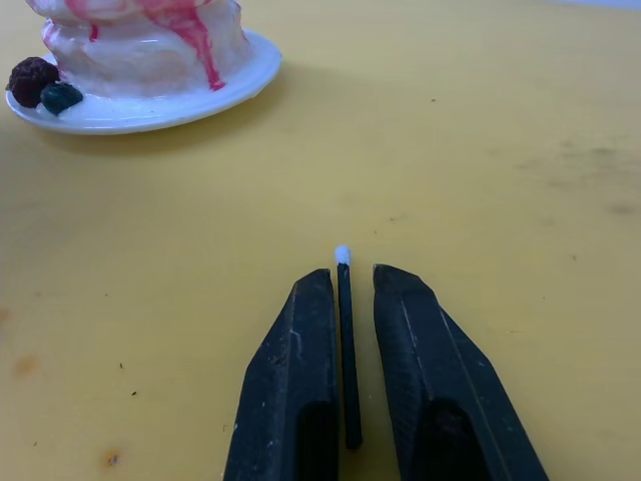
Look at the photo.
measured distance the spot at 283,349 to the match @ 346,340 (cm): 2.3
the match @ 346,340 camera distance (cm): 8.9
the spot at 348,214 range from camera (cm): 12.6
